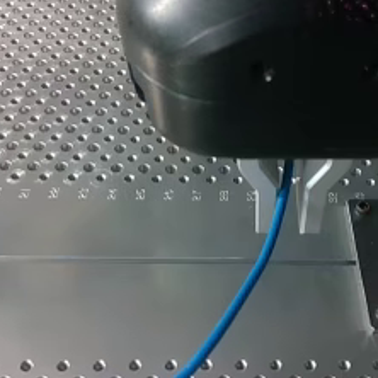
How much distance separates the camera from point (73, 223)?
It's about 36.1 cm away.

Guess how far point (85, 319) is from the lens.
31.6 cm or so.

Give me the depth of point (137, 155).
It's 40.0 cm away.

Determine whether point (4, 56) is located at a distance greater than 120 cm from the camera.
no

